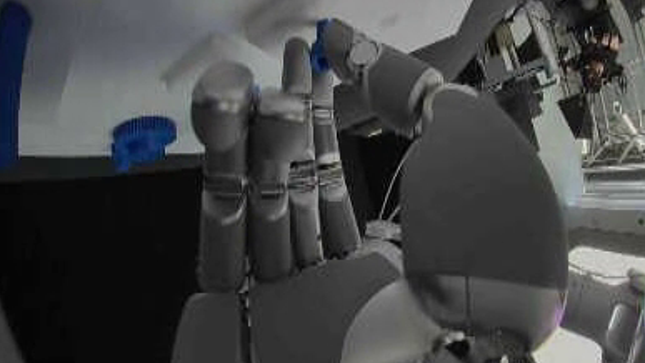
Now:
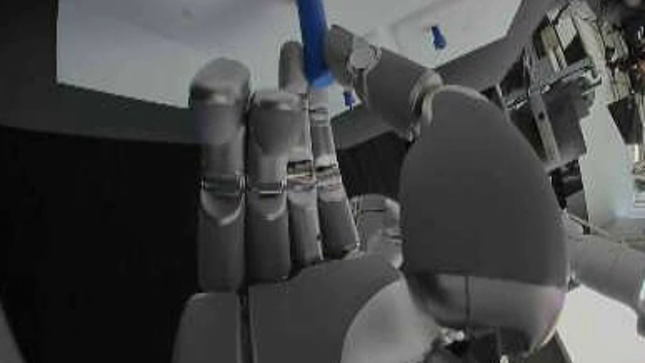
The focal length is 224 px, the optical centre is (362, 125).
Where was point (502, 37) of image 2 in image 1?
[453, 35]
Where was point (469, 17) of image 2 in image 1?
[392, 6]
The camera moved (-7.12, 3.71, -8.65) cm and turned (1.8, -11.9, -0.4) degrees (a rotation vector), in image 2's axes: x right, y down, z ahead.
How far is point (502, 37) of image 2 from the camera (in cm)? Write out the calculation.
In image 1: (453, 35)
Lens distortion: too large to triangulate
Depth by eye ≈ 32.9 cm
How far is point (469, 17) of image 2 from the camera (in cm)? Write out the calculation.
In image 1: (392, 6)
Lens distortion: too large to triangulate
Depth by eye ≈ 23.0 cm
